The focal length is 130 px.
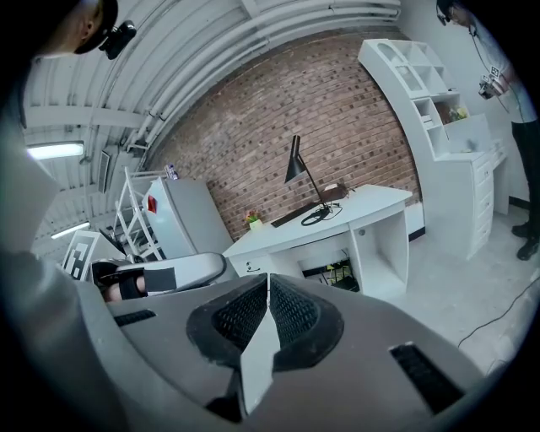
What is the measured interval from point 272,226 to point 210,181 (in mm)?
927

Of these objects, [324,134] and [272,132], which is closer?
[324,134]

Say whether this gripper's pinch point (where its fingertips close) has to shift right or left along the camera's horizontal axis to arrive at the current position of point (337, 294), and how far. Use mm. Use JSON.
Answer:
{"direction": "right", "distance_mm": 48}

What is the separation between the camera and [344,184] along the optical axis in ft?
3.370

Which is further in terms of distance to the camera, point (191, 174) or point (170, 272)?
point (191, 174)

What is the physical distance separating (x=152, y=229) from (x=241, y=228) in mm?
964

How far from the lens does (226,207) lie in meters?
1.405

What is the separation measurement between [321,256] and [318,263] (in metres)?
0.100

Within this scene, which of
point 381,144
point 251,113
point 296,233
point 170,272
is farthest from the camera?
point 251,113

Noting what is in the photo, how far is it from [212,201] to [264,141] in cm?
83.9

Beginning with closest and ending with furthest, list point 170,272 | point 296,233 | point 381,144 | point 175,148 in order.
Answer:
point 170,272 < point 296,233 < point 381,144 < point 175,148

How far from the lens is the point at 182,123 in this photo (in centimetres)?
129.0

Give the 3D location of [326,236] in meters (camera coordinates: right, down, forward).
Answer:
(0.291, 0.118, 0.630)

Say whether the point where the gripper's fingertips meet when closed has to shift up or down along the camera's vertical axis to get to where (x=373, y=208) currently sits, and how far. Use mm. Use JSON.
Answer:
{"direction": "up", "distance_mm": 77}

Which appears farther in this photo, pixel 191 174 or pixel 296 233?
pixel 191 174

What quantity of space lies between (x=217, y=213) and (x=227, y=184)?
0.345 metres

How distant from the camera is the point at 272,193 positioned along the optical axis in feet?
4.022

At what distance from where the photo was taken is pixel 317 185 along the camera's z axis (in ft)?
3.598

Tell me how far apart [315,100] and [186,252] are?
1.751m

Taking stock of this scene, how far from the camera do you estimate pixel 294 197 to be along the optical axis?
3.883 feet

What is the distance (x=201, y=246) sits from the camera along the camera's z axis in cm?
101.0

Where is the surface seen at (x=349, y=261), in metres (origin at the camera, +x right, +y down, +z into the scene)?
(0.762, 0.458, 1.086)

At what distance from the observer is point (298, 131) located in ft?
3.329

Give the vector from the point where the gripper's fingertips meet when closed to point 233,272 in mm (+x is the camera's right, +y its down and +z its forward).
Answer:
(-382, 553, 1110)

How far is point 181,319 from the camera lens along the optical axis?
0.043 metres

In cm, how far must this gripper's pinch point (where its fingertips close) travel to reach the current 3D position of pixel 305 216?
83.2

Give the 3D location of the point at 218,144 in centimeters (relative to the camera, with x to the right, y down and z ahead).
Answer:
(-58.1, -76.1, 124.2)
